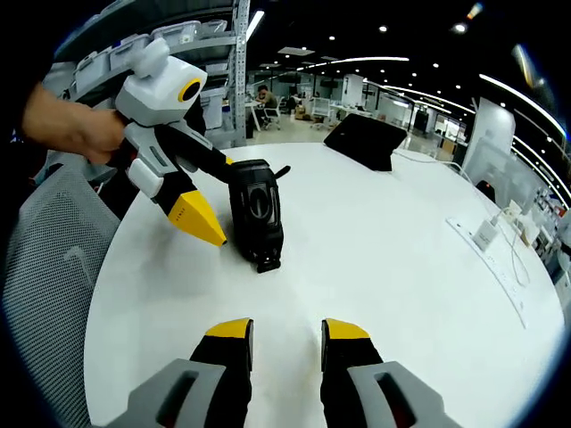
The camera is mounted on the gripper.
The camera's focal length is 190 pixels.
**Question:** Tell me how far it is between the case @ (x=257, y=209) and the point at (x=218, y=202). [inches] Digits only.
**Answer:** 5.6

**Question:** So how far away from us is the case @ (x=257, y=209) in this picture? [inches] Digits only.
**Answer:** 6.4

**Question:** What is the distance between the camera and the point at (x=341, y=260)? [inches] Digits only.
**Answer:** 7.9

**Question:** What's the z-distance of the point at (x=243, y=118) from the camera? [inches] Digits only.
**Answer:** 32.4

**Question:** Which of the point at (x=218, y=202) or the point at (x=300, y=82) is the shorter distance from the camera?
**Answer:** point at (x=218, y=202)

**Question:** what's the real distance the point at (x=243, y=118) to the point at (x=144, y=129)
[inches] Digits only.
**Answer:** 33.9

